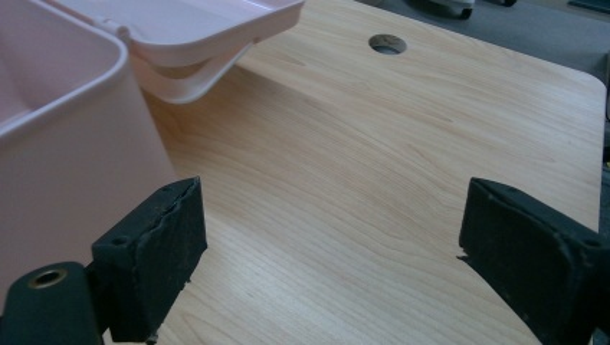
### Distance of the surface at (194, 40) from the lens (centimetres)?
18

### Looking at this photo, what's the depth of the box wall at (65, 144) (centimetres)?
15

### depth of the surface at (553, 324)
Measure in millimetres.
66

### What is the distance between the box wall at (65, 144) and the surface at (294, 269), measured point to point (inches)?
6

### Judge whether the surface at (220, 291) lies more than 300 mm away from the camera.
No

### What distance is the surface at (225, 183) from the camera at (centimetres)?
27

